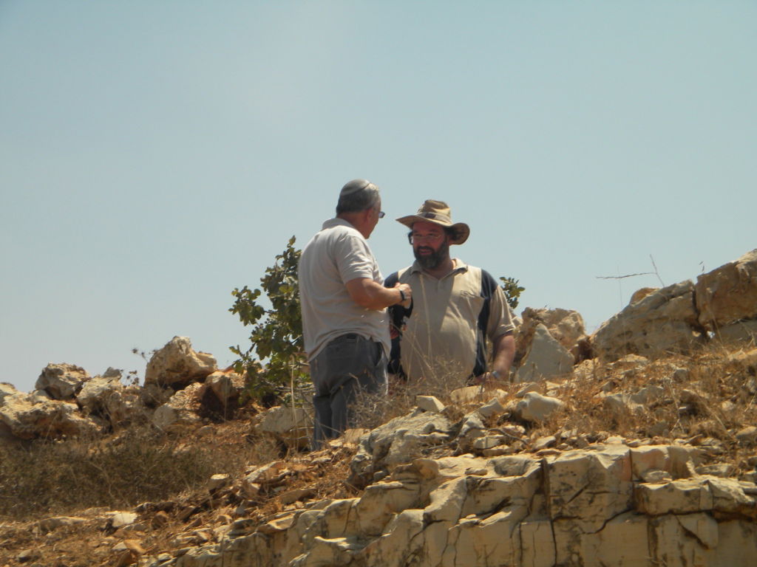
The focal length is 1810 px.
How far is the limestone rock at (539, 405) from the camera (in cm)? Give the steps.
Edges: (515, 407), (563, 407)
True span ≈ 19.4 cm
Span in pixels = 563 − 515 = 48 px
Depth = focal length × true span ÷ span in pixels = 1810 × 19.4 ÷ 48 = 731.5 cm
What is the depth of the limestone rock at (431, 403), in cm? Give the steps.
Edges: (415, 401), (444, 406)
True span ≈ 12.1 cm
Span in pixels = √((444 − 415)² + (406 − 401)²) = 29 px
Depth = focal length × true span ÷ span in pixels = 1810 × 12.1 ÷ 29 = 755.2 cm
